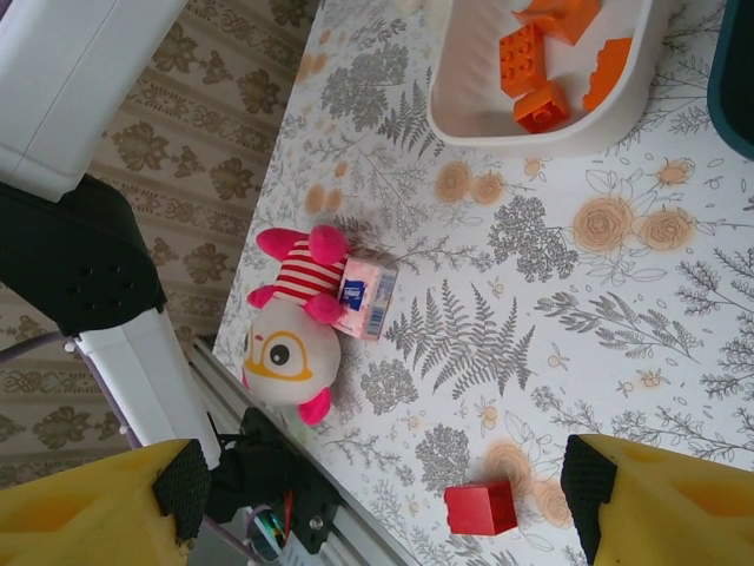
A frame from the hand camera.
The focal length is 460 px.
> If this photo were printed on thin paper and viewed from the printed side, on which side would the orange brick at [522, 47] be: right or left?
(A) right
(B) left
(A) right
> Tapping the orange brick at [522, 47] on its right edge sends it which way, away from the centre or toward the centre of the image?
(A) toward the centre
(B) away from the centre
(A) toward the centre
